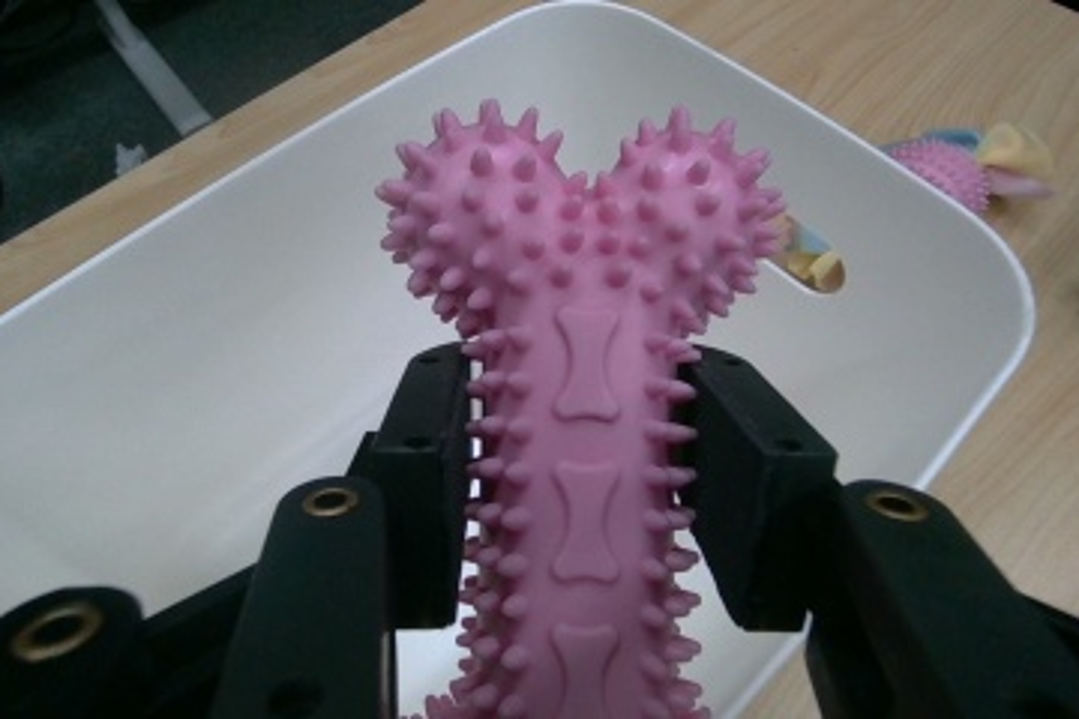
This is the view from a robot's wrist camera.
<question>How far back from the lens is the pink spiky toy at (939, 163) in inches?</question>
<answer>~11.8 inches</answer>
